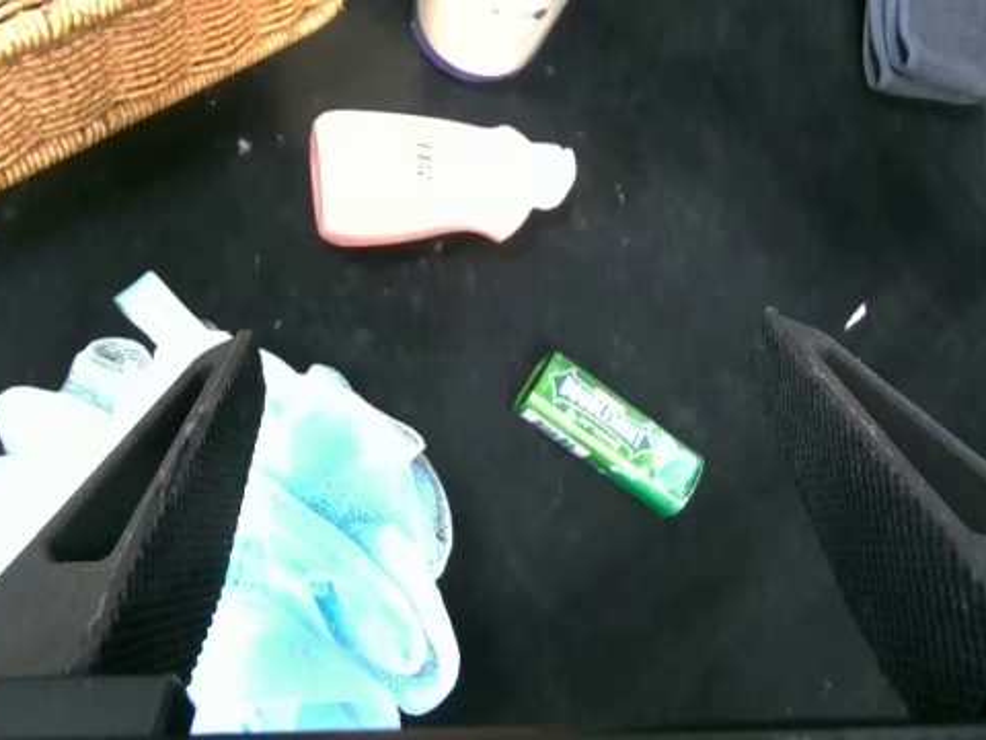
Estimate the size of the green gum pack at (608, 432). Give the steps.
Actual size ≈ 8.4 cm
Edges: (530, 377), (693, 492)
Size in pixels = sqrt((693 - 530)^2 + (492 - 377)^2) = 199 px
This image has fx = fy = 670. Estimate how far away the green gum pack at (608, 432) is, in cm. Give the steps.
Distance = focal length * actual size / size in pixels = 670 * 8.4 / 199 = 28.3 cm
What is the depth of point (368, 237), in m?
0.264
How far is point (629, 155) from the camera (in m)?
0.332
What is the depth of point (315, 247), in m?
0.272
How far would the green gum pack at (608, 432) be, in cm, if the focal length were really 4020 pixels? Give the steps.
Distance = focal length * actual size / size in pixels = 4020 * 8.4 / 199 = 169.7 cm
